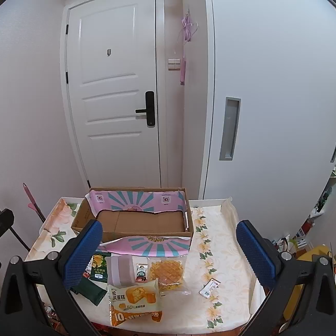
The distance separating the small white sachet seen at (210,285) and the green chip packet seen at (99,266) is roughly 28.8 centimeters.
From the viewpoint of this photo, the spot at pixel (269,256) is 6.1 centimeters away.
Comparing how far the green chip packet seen at (99,266) and the spot at pixel (161,77) are from the camera, the farther is the spot at pixel (161,77).
Depth-wise, the small white sachet seen at (210,285) exceeds the orange cake packet seen at (134,299) by 6.0 centimeters.
Looking through the camera, the grey pouch seen at (120,270) is about 30.9 centimeters away.
The range from the camera to the spot at pixel (229,165) is 49.6 centimeters.
The camera sees the white cabinet seen at (272,129) at a depth of 42.8 centimeters.
